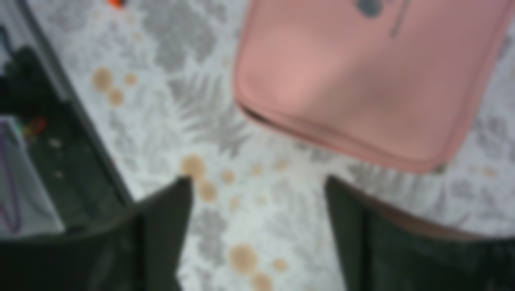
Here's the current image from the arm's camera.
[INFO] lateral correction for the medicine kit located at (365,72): right by 9.4 centimetres
